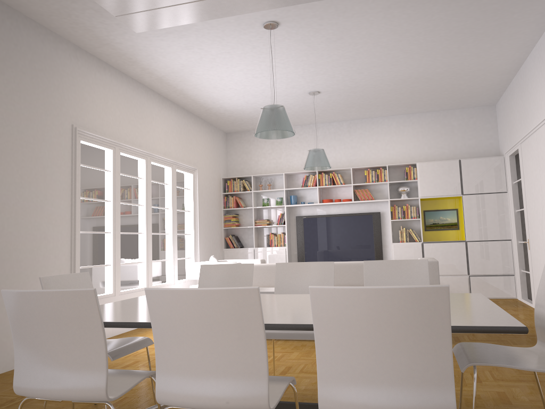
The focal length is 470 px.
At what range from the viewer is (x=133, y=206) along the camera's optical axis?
261 inches

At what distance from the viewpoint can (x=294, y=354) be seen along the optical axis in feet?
15.1

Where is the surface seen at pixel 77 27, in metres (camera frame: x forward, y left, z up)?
(5.14, 2.12, 1.82)

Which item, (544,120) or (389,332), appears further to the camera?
(544,120)

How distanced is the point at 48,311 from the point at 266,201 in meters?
7.82

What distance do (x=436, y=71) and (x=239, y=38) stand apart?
3.08 metres

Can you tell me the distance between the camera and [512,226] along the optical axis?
801 centimetres

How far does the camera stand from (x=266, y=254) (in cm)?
935

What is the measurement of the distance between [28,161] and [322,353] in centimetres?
413

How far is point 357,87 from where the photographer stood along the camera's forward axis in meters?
7.47

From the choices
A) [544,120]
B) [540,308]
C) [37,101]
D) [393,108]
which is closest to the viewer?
[540,308]

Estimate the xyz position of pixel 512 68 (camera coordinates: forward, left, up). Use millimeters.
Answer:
(6909, -3511, 1839)

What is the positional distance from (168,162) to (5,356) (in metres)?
3.92

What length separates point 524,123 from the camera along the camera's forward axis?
6.87 metres

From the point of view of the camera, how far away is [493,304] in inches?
98.1

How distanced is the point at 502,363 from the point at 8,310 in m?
2.26

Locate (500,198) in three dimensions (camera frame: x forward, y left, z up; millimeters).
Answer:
(8272, -3998, -66)

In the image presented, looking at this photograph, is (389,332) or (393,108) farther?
(393,108)

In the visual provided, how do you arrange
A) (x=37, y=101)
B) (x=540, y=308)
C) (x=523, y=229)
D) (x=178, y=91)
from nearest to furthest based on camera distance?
(x=540, y=308) → (x=37, y=101) → (x=178, y=91) → (x=523, y=229)

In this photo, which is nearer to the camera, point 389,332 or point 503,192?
point 389,332

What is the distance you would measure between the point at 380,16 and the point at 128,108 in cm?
357

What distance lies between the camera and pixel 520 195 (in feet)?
26.2

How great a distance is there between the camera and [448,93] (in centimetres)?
797
